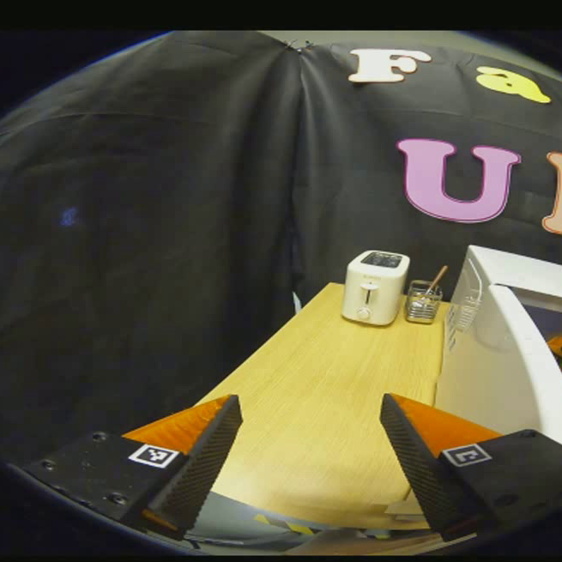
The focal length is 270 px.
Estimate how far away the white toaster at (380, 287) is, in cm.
58.7
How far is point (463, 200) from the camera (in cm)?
57.5
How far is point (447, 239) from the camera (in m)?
0.648
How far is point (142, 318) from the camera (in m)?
0.421
